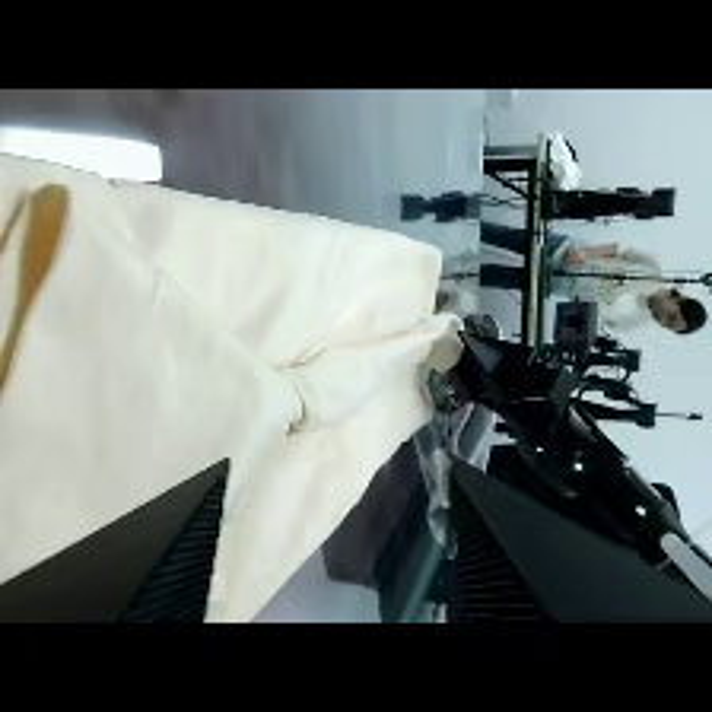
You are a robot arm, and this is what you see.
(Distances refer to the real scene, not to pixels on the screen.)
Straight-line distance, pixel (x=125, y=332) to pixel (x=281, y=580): 18.3 cm.
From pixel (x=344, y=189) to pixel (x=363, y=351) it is 11.5 cm.
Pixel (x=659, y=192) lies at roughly 231.2 cm from the camera.
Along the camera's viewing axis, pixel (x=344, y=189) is 50.9 cm out.
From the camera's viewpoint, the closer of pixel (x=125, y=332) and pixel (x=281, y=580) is pixel (x=125, y=332).
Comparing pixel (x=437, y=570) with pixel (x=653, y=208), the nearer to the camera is pixel (x=437, y=570).
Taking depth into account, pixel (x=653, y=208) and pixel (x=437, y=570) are 176.8 cm apart.
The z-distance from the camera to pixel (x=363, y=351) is 47.3 cm.
